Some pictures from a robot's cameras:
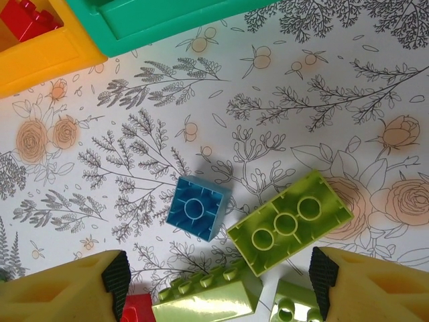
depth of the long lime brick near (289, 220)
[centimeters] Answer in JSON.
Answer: {"value_cm": 15.2}
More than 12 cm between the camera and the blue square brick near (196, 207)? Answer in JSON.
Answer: {"value": true}
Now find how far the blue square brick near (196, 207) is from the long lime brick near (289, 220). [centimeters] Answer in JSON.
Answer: {"value_cm": 5.9}
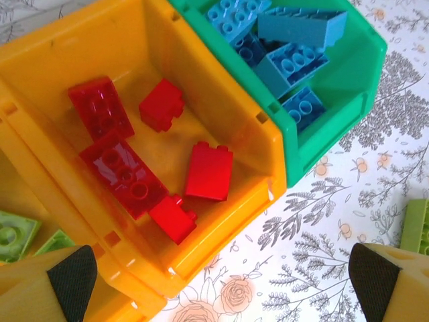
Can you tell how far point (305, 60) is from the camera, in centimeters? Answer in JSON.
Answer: {"value_cm": 21.6}
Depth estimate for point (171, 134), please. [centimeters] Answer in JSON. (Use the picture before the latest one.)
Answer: {"value_cm": 19.4}
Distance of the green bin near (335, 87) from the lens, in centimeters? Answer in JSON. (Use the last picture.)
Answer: {"value_cm": 25.0}
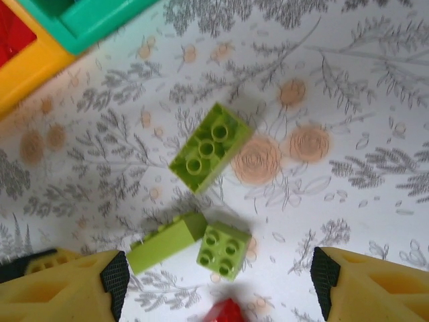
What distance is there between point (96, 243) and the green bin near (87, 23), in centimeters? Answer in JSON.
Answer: {"value_cm": 20.3}
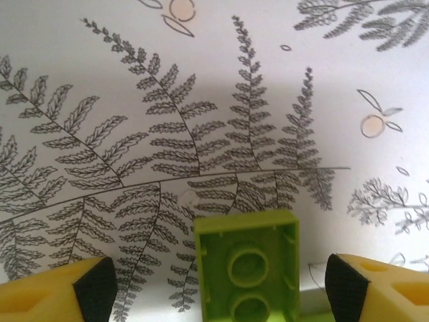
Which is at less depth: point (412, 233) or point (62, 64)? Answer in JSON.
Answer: {"value": "point (62, 64)"}
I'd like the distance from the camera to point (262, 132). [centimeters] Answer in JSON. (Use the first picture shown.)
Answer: {"value_cm": 17.2}
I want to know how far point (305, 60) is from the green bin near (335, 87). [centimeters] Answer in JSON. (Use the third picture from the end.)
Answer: {"value_cm": 5.4}
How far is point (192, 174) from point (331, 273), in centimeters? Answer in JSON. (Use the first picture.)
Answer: {"value_cm": 12.4}
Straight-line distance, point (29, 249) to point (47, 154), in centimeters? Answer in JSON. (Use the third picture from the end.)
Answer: {"value_cm": 9.7}
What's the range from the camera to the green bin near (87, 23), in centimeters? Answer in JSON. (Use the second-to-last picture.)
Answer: {"value_cm": 21.5}
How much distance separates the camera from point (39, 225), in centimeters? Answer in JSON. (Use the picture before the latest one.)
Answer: {"value_cm": 29.5}
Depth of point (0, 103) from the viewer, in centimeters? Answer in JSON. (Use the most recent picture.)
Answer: {"value_cm": 8.1}
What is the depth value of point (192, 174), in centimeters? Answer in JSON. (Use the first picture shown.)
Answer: {"value_cm": 18.8}
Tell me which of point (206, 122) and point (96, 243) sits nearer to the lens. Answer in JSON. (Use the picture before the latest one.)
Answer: {"value": "point (206, 122)"}
